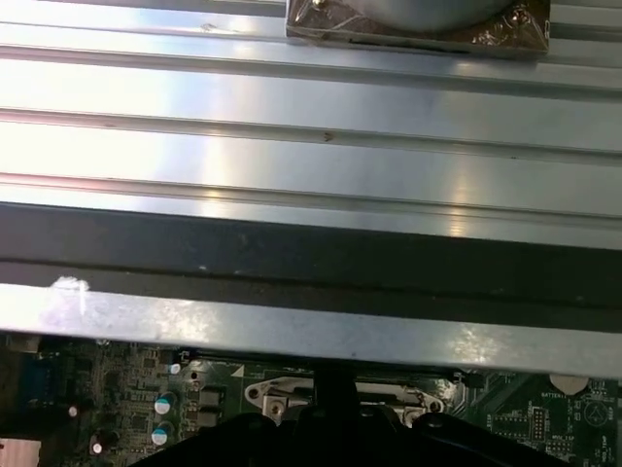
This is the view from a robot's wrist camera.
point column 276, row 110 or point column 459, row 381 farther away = point column 276, row 110
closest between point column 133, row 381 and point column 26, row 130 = point column 133, row 381
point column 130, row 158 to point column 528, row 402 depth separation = 3.5 cm
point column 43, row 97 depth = 23.6 cm
